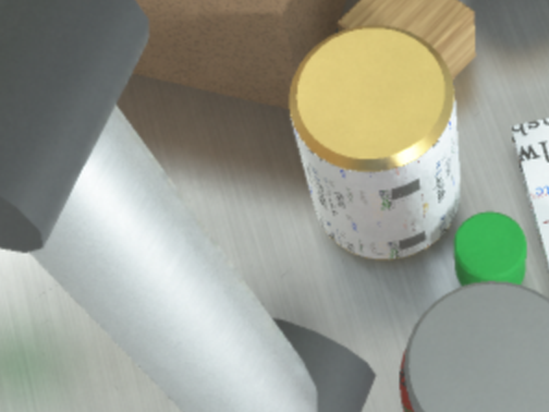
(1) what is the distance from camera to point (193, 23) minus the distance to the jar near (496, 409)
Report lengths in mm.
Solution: It's 175 millimeters deeper.
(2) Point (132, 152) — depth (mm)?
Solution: It's 440 millimeters away.
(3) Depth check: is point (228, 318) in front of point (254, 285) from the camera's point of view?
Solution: Yes.
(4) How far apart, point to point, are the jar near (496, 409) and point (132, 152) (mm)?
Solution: 228 millimeters
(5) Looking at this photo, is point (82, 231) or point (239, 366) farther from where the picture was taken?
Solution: I'd go with point (239, 366).
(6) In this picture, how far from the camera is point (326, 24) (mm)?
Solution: About 833 millimeters from the camera.
